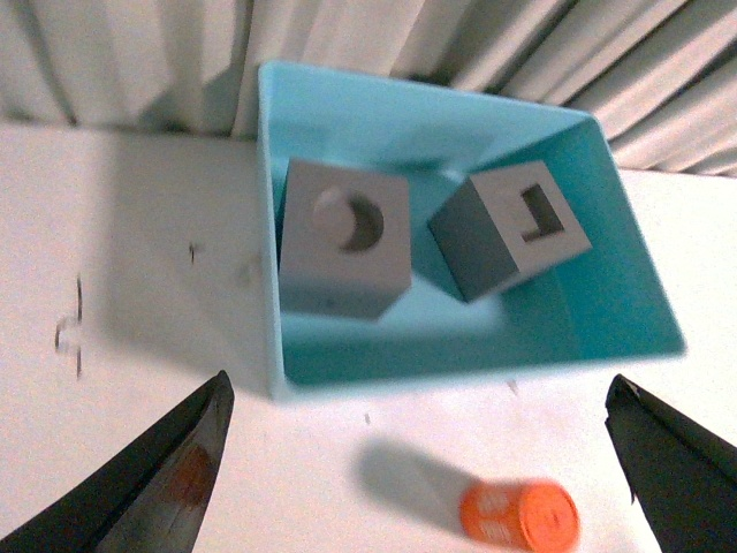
Panning which way, right or left, would be a mistake if you want the cube located at 508,225 centred in the shot? Answer: Left
If the blue box located at 577,322 gets towed away from the middle of the image, which side goes last, left or right? Answer: Left
Cutting the print down the middle and keeping only the right piece, would you still have most of the blue box located at 577,322? Answer: Yes
